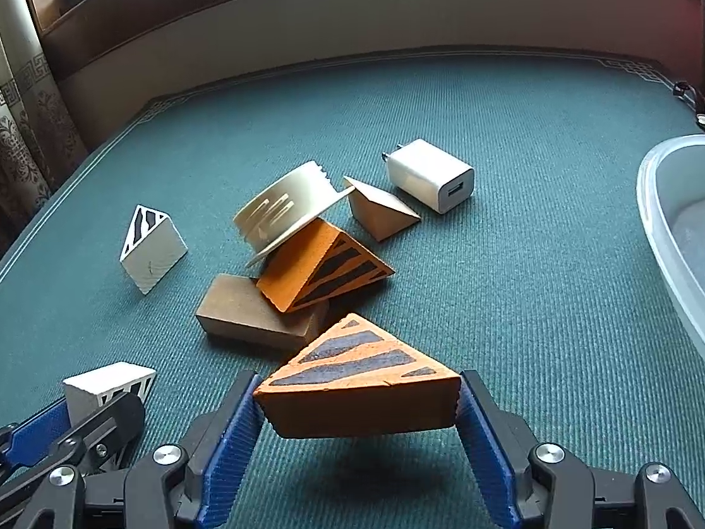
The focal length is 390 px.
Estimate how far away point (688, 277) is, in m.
0.109
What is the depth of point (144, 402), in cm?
15.7
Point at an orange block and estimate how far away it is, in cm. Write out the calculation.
Position in the image: (357, 380)
Opposite edges: (268, 377), (455, 372)
Span in pixels = sqrt((455 - 268)**2 + (377 - 372)**2) = 187 px
Physical span ~ 5.2 cm
Distance = focal length * physical span / span in pixels = 390 * 5.2 / 187 = 10.8 cm
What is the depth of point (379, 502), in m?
0.116
